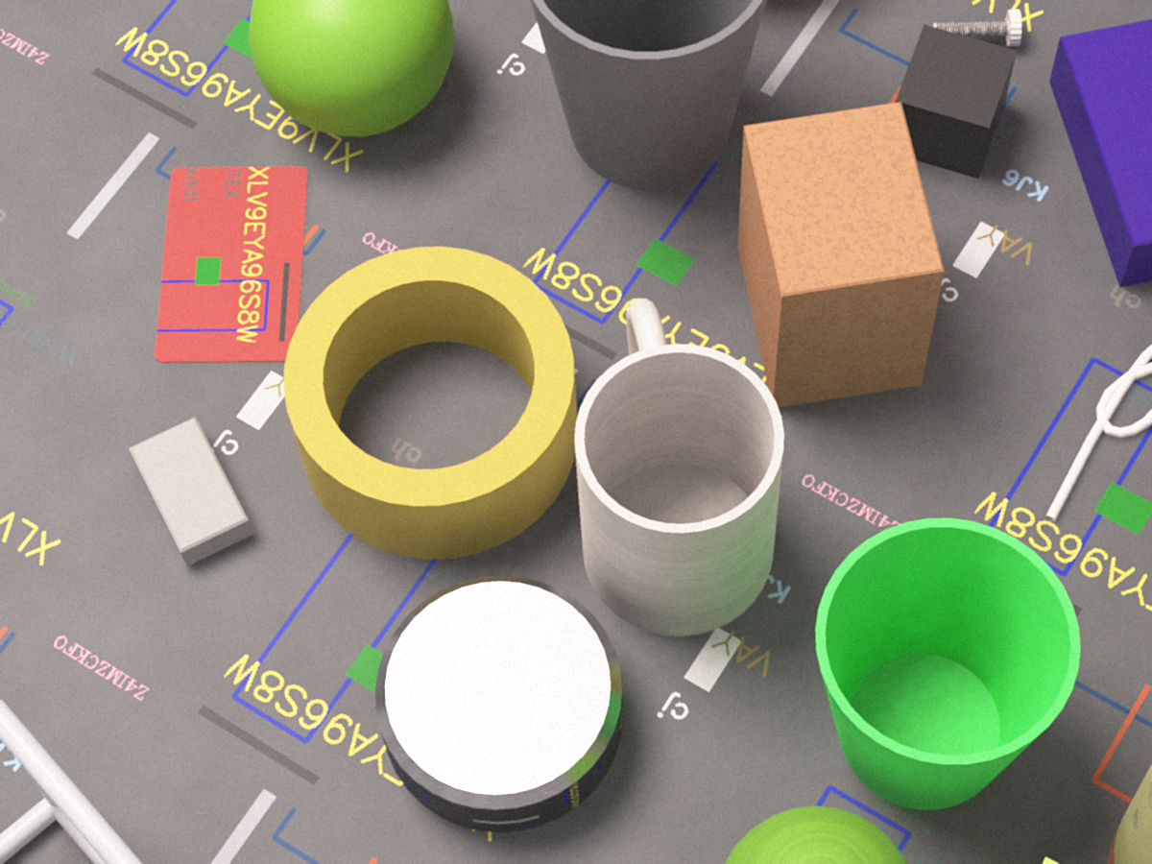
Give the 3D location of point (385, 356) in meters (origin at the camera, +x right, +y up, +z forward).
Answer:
(-0.072, 0.029, 0.975)

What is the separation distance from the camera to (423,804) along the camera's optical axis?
2.929 feet

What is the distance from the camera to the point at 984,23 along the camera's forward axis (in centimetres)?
102.1

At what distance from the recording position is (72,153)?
1020 mm

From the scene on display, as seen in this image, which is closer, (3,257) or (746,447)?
(746,447)

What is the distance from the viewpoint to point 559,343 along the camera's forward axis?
3.025ft

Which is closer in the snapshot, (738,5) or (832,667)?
(832,667)

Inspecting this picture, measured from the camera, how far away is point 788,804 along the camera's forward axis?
0.895 m

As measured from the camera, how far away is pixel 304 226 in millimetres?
1002

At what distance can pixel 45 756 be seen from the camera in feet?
2.625

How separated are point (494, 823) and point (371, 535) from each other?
0.119m

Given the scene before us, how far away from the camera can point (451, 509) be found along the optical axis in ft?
2.955

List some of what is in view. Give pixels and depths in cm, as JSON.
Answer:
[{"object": "box", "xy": [837, 253], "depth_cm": 88.8}, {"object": "block", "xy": [954, 98], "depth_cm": 97.5}]

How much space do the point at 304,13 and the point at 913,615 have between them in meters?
0.318

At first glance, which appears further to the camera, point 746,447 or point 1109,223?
point 1109,223

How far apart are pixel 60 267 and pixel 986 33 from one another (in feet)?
1.234

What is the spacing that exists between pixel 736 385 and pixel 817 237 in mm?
61

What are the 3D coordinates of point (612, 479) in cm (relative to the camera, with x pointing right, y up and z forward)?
(1.3, -1.7, 93.6)
